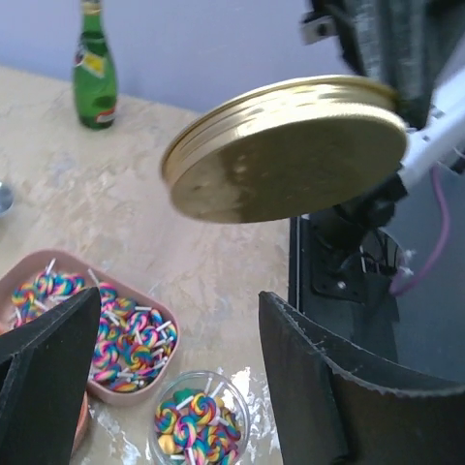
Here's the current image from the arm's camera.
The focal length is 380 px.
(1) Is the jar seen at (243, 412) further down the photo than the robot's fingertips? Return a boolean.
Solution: True
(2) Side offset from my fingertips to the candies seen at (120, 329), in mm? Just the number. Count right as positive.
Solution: -72
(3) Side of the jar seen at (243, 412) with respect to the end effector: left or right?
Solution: right
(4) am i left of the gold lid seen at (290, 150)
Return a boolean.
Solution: True
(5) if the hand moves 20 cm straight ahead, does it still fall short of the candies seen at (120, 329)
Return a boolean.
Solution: False
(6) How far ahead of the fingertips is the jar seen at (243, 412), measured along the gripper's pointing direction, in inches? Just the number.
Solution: 1.0
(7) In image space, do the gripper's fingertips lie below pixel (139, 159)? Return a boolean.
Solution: True
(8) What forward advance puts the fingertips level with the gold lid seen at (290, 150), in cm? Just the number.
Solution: 1.1
